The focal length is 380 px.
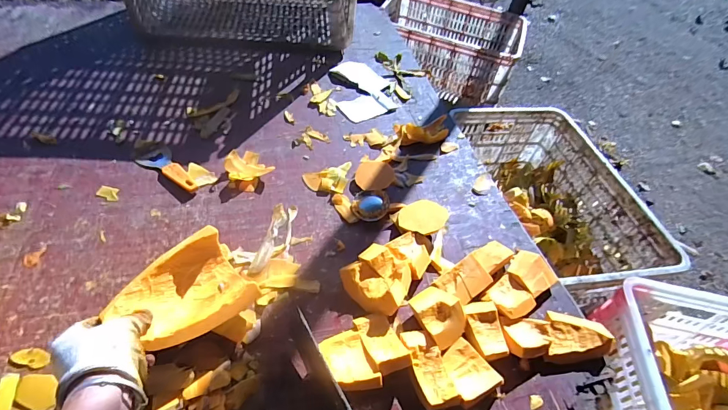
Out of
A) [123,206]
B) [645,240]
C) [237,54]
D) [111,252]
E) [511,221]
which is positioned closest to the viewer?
[111,252]

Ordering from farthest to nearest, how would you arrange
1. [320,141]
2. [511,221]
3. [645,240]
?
[645,240]
[320,141]
[511,221]

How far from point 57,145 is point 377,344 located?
0.653m

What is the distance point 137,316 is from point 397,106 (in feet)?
2.180

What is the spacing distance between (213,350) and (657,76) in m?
2.271

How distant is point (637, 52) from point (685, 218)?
1211 millimetres

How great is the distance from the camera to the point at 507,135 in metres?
1.115

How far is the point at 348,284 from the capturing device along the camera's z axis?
536 mm

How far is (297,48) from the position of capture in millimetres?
987

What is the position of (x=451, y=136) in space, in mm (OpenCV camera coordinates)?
(188, -147, 825)

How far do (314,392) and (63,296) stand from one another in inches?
13.83

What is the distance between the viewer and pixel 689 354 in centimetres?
74.1

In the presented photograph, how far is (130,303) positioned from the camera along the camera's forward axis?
0.432m

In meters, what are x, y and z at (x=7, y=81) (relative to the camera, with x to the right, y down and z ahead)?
(-0.737, -0.255, 0.788)

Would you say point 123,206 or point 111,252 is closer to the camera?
point 111,252

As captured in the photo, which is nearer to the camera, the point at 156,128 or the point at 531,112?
the point at 156,128

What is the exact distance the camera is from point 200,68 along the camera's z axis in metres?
0.902

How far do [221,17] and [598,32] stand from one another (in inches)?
82.14

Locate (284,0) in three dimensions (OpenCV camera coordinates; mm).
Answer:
(-241, -621, 1161)

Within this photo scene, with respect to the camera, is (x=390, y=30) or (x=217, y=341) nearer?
(x=217, y=341)

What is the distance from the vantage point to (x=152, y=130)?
729 mm

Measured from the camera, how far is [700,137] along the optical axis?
1496 mm

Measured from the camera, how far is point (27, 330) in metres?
0.464
